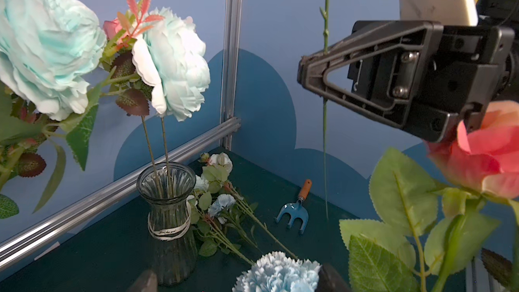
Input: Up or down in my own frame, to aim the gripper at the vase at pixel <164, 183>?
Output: Down
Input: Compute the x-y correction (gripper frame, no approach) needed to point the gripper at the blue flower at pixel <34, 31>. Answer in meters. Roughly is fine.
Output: Left by 0.10 meters, up by 0.07 meters
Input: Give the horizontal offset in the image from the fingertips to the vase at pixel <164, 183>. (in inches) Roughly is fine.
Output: Left by 5 inches
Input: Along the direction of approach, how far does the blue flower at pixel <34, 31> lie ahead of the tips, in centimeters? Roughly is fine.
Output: Roughly 7 centimeters
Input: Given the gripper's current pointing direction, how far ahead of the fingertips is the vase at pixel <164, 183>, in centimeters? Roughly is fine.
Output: Roughly 29 centimeters
